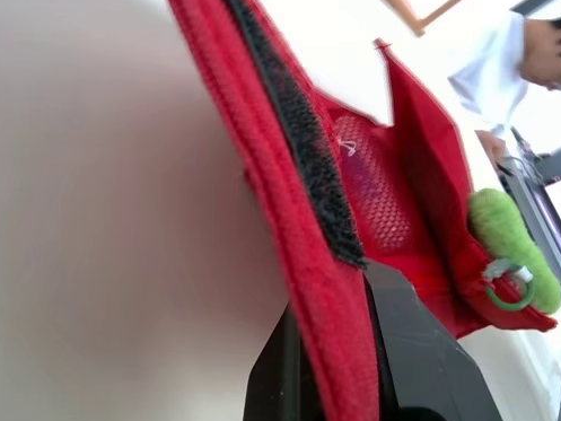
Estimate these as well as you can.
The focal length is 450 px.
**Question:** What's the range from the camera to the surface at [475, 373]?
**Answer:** Approx. 6 centimeters.

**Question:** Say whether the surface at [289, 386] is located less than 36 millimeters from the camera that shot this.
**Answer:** Nope.

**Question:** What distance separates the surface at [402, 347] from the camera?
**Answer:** Approx. 6 centimeters.

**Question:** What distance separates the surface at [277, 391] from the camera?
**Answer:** Approx. 6 centimeters.

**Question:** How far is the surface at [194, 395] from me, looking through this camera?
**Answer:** Approx. 11 centimeters.

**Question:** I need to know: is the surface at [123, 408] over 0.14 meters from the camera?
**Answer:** Nope.

